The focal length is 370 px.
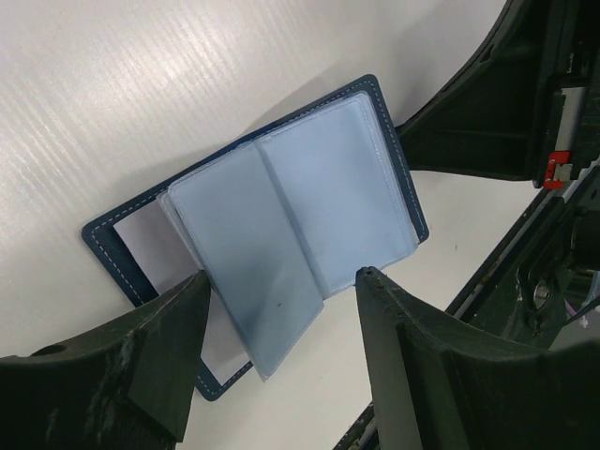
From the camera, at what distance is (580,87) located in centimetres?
15.0

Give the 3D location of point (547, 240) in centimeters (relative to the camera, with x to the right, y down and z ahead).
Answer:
(24.4, 1.1, 36.2)

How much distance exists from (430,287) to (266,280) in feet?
0.512

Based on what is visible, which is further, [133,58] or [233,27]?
[233,27]

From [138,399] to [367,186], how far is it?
14.1 cm

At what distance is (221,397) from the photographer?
0.189m

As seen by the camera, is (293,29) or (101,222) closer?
(101,222)

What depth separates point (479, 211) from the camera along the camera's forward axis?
0.984ft

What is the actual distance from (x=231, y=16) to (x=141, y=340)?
15.6cm

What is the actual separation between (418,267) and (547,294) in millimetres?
196

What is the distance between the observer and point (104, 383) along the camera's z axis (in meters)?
0.067

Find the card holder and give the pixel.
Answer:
(280, 202)

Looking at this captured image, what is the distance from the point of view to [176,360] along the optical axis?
0.347 ft

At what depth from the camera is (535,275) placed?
1.145 ft

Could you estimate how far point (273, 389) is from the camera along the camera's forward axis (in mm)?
206

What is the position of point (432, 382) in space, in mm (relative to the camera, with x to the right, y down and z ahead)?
(24, 29, 68)

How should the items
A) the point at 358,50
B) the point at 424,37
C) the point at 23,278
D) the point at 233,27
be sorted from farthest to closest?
the point at 424,37
the point at 358,50
the point at 233,27
the point at 23,278

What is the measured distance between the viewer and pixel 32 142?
13.7cm
